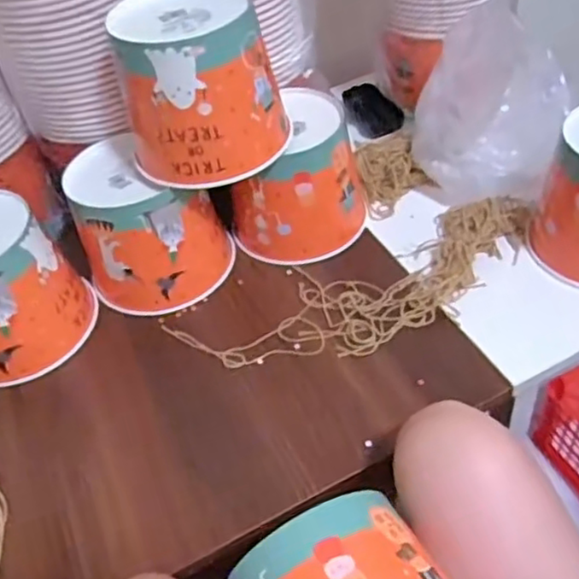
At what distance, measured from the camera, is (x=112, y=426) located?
2.015 ft

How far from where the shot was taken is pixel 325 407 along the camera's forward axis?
59.1 cm

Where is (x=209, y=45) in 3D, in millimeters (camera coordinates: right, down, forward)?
(-67, -205, 547)

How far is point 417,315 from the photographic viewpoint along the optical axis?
2.106 feet

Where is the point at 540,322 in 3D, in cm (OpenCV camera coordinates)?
(27.1, 3.6, 67.5)

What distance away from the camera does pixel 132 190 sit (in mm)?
644

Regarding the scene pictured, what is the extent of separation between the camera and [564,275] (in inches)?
25.77

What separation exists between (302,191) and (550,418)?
1.763ft

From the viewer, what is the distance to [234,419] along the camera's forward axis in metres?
0.60

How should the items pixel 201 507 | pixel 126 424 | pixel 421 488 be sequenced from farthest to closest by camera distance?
pixel 126 424 → pixel 201 507 → pixel 421 488

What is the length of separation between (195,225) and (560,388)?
576 millimetres

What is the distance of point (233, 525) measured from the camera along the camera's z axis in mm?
532

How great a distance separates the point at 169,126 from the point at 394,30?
37.3 cm

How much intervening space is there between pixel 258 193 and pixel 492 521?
1.308ft

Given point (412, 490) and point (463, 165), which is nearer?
point (412, 490)

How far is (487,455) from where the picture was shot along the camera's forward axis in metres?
0.45

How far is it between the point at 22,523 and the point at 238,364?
233mm

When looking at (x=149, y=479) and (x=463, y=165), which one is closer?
(x=149, y=479)

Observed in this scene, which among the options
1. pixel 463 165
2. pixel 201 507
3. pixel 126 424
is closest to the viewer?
pixel 201 507

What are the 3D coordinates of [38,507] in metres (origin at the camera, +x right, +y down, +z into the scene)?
(-0.218, 0.190, 0.564)

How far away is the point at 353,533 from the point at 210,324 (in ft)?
1.08

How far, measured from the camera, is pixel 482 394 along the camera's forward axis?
1.895 feet

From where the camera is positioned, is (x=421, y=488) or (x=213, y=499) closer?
(x=421, y=488)
